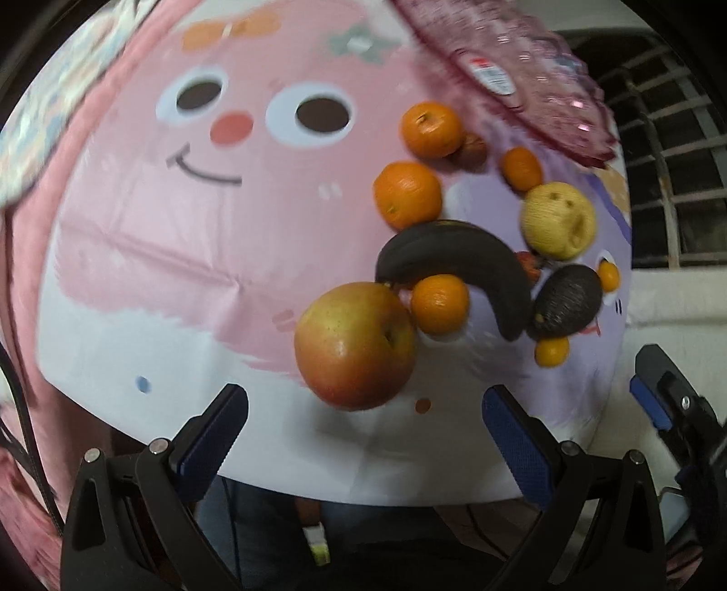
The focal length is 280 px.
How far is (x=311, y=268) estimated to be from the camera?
0.577ft

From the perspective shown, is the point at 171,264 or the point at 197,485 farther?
the point at 171,264

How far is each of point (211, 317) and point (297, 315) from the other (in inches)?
2.29

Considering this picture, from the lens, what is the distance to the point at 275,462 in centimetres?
17.5

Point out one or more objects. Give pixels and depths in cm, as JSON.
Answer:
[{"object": "blackened banana", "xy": [459, 263], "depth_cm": 16.0}, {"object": "apple", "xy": [356, 344], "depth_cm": 12.1}, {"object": "tabletop", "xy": [136, 254], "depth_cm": 14.9}, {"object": "small orange", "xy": [440, 303], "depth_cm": 15.3}, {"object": "yellow pear", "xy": [558, 220], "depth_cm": 15.8}]

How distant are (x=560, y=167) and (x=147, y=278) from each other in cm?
39.5

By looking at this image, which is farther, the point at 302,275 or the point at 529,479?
the point at 302,275

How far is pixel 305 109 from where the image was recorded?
16.9 cm

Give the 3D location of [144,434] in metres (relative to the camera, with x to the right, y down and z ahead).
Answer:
(-0.171, 0.098, 0.153)

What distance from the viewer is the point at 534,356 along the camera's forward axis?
0.217 meters

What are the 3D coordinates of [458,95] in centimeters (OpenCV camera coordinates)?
(8.9, -19.7, 19.3)

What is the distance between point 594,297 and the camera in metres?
0.166

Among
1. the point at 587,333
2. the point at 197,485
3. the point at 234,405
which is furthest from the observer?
the point at 587,333

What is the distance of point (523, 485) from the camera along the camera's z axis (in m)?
0.067

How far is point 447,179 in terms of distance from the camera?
192 mm

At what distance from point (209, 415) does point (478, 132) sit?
27.4 cm

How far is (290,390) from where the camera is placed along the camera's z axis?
17.6 centimetres
